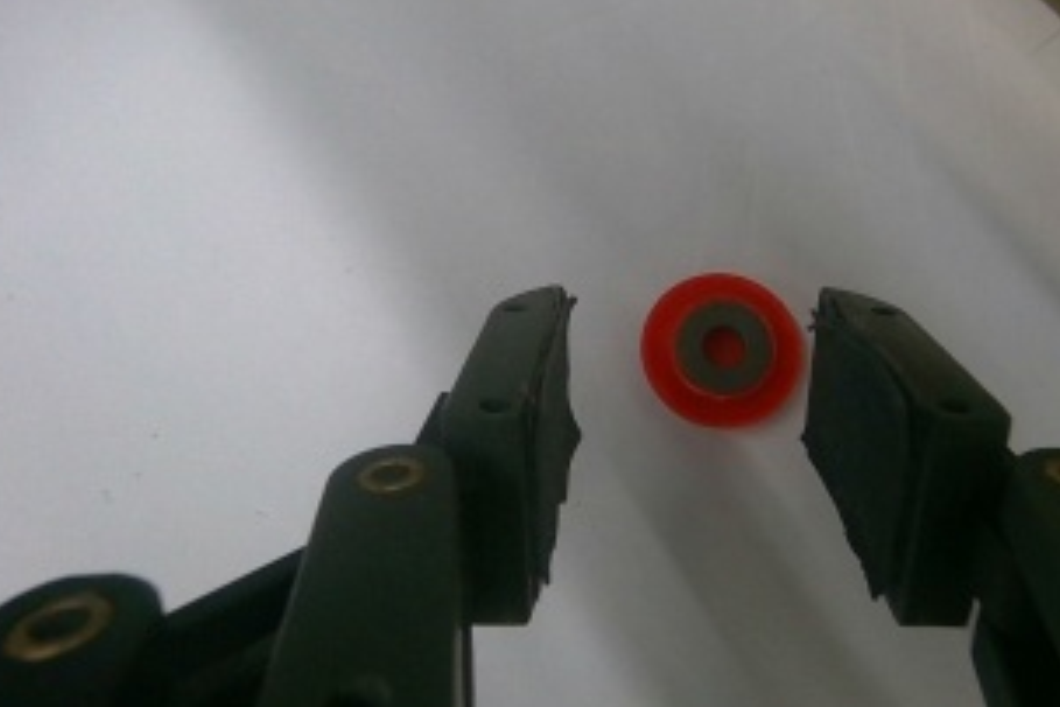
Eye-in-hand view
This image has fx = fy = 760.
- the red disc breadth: 2.9 centimeters
